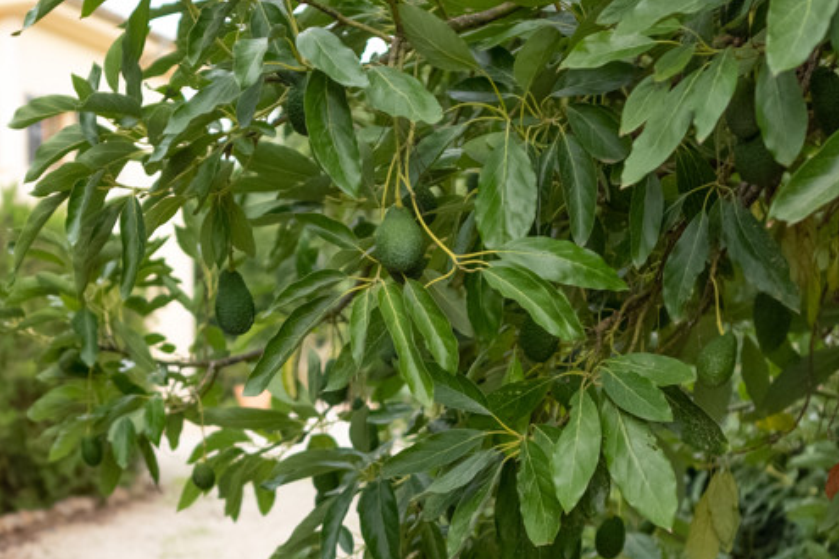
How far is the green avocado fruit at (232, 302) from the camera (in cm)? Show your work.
Endpoints: (227, 270), (239, 335)
Real size ≈ 11.2 cm
Size in pixels = √((239 - 227)² + (335 - 270)²) = 66 px
Focal length ≈ 1300 px
Depth = focal length × real size / size in pixels = 1300 × 11.2 / 66 = 220.6 cm
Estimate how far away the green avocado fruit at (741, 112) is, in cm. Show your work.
Endpoints: (741, 77), (747, 139)
Real size ≈ 8.6 cm
Size in pixels = √((747 - 741)² + (139 - 77)²) = 62 px
Depth = focal length × real size / size in pixels = 1300 × 8.6 / 62 = 180.3 cm
